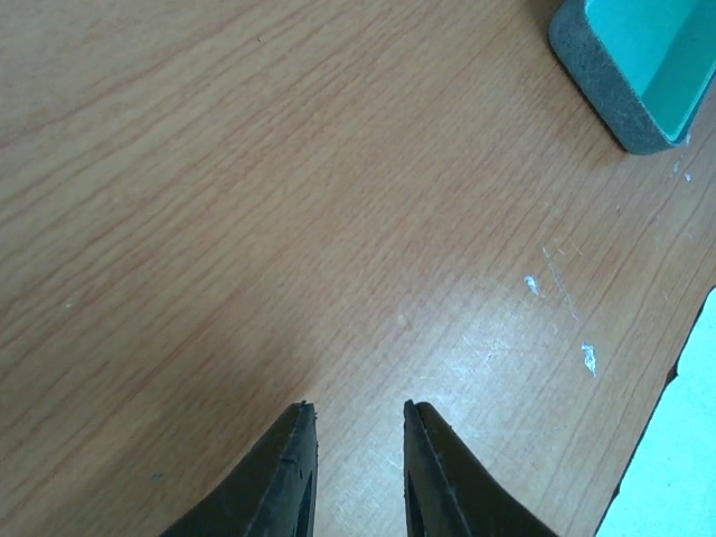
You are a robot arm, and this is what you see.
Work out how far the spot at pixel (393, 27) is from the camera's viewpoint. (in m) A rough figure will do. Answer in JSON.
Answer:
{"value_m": 0.13}
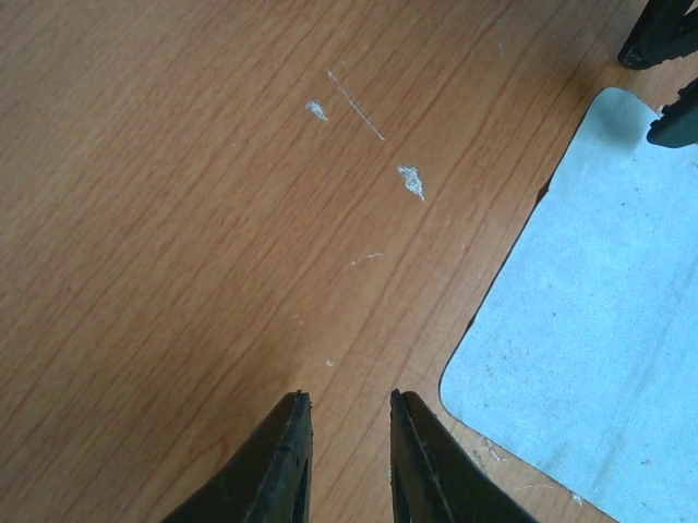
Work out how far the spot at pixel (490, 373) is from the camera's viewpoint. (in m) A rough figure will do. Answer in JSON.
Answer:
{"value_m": 0.14}
